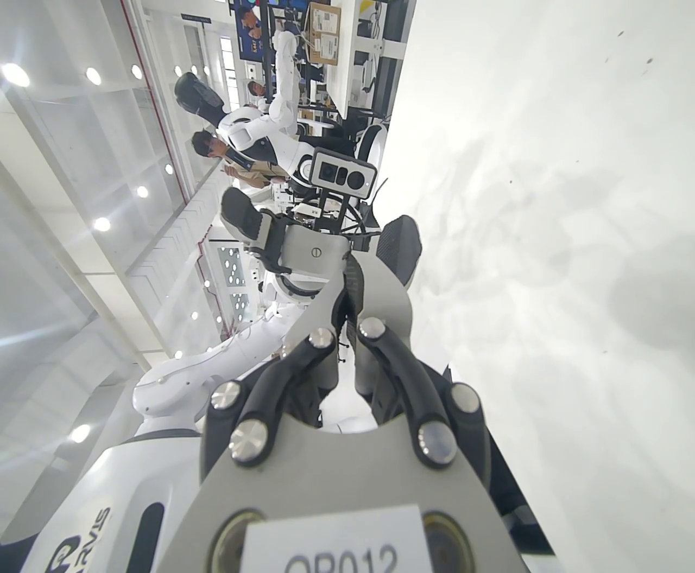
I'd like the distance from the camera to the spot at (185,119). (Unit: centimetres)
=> 474.6 centimetres
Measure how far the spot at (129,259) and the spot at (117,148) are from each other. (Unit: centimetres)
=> 177.8 centimetres
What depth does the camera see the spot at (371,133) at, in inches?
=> 65.1 inches
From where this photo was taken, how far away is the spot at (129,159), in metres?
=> 3.882 metres
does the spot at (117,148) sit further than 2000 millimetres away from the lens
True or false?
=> true
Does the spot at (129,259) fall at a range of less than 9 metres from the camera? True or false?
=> true
